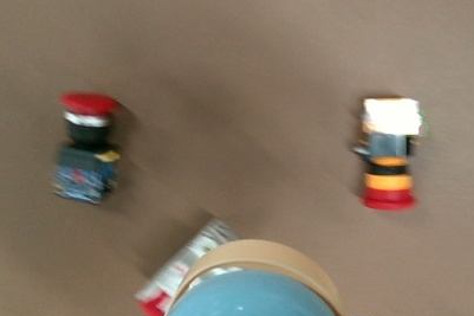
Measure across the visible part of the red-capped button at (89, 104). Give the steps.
Actual span ≈ 3.7 cm
Edge pixels: (64, 104), (117, 104)
Span in pixels = 117 - 64 = 53 px
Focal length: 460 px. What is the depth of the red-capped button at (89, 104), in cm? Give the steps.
Depth = focal length * actual span / span in pixels = 460 * 3.7 / 53 = 32.1 cm
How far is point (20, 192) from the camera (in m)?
0.374
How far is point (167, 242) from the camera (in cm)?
36.9
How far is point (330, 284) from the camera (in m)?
0.144
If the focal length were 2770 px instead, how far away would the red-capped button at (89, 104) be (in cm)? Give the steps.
Depth = focal length * actual span / span in pixels = 2770 * 3.7 / 53 = 193.4 cm
